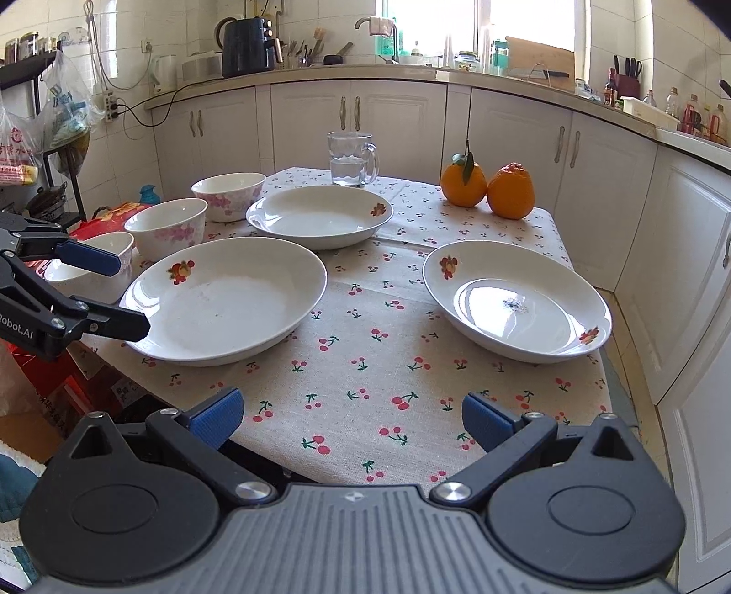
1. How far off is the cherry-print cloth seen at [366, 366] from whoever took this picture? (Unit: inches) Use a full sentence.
Measured from the camera, the cherry-print cloth seen at [366, 366] is 9.5 inches away.
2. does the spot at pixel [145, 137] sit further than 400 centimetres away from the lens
no
